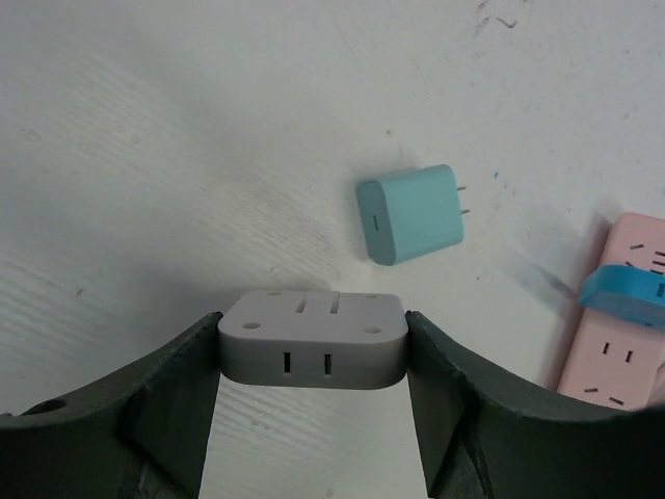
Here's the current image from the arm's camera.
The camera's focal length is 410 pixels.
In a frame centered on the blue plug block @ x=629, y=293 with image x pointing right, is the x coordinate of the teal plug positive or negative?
negative

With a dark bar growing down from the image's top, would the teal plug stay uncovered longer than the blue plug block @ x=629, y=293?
no

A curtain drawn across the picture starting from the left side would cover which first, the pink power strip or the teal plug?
the teal plug

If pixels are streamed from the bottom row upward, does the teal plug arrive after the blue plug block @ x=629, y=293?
yes

